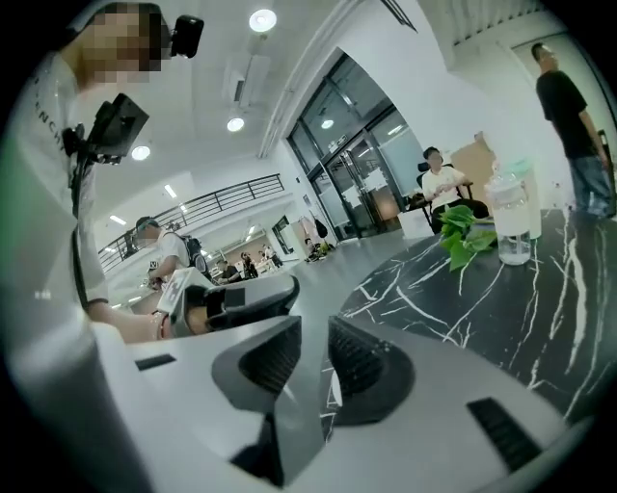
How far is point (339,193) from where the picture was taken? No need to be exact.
around 14 ft

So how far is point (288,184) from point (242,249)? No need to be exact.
around 10 ft

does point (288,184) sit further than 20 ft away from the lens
no

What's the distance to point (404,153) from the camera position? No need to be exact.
around 8 ft

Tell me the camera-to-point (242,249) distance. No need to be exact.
around 17 ft

